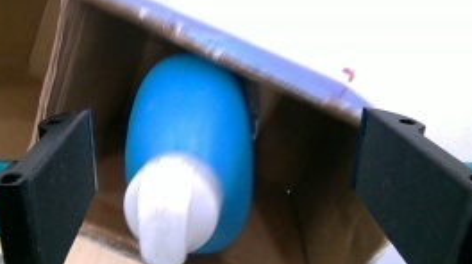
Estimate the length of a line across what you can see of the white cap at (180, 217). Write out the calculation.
Actual size ~ 3.4 cm
Edges: (136, 173), (205, 242)
Size in the image = sqrt((205 - 136)**2 + (242 - 173)**2) = 98 px
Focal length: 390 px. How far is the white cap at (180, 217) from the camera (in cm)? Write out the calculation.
Depth = focal length * actual size / size in the image = 390 * 3.4 / 98 = 13.5 cm
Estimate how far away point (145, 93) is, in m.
0.169
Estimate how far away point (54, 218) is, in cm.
8.0
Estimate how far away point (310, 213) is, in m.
0.258
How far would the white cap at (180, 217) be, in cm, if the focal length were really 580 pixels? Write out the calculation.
Depth = focal length * actual size / size in the image = 580 * 3.4 / 98 = 20.1 cm
